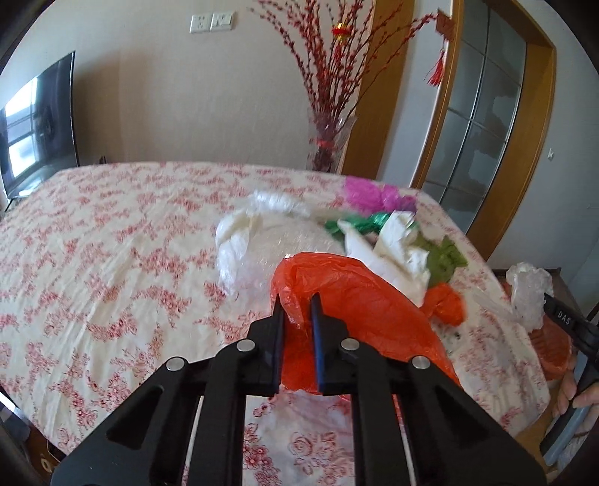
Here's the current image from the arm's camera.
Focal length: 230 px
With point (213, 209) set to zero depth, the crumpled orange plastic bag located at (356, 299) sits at -0.216 m.
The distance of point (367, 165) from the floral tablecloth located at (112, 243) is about 0.937 m.
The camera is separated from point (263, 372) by 0.065 m.
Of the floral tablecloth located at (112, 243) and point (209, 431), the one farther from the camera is the floral tablecloth located at (112, 243).
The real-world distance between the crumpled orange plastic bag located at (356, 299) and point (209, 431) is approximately 0.106 m.
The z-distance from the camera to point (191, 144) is 0.833 m.
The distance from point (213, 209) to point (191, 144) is 0.688 m.
